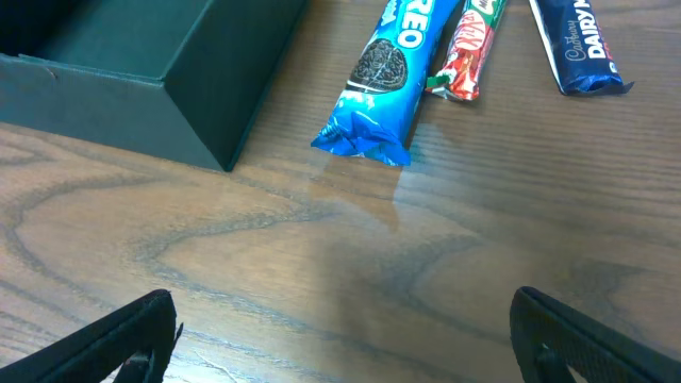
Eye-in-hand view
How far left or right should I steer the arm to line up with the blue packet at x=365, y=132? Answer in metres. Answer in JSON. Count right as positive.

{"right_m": 0.013}

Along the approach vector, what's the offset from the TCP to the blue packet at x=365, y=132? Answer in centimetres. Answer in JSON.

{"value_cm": 9.7}

